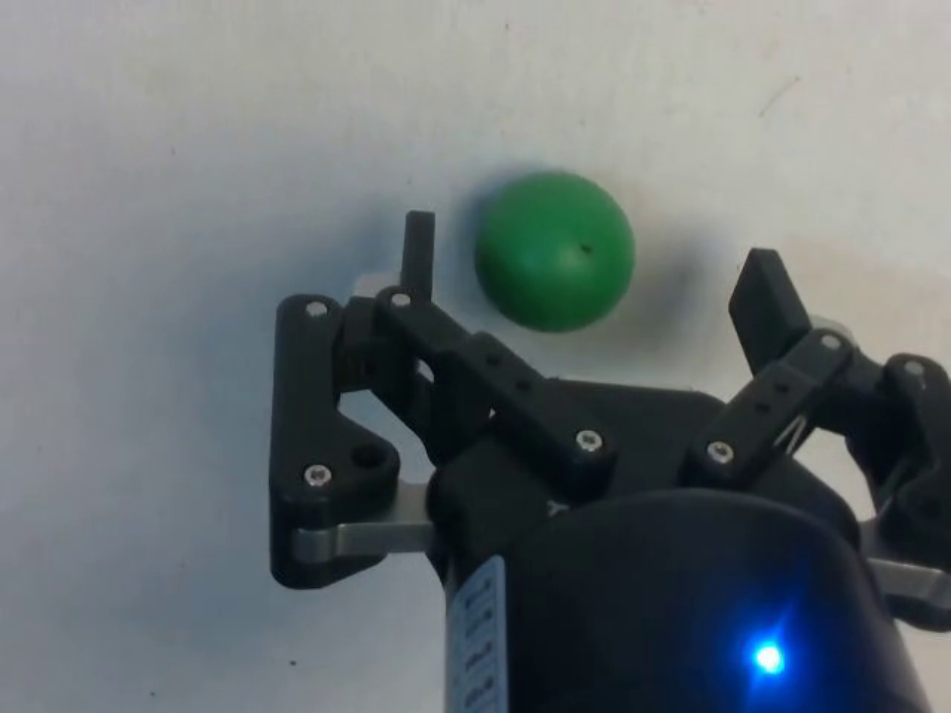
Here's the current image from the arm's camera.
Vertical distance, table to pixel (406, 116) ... 0.000 m
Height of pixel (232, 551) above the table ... 0.000 m
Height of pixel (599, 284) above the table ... 0.038 m
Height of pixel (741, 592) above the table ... 0.166 m
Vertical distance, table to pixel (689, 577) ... 0.164 m
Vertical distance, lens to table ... 0.235 m
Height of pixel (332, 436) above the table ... 0.125 m
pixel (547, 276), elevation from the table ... 0.039 m
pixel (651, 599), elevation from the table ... 0.168 m
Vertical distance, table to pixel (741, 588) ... 0.166 m
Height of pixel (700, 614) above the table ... 0.170 m
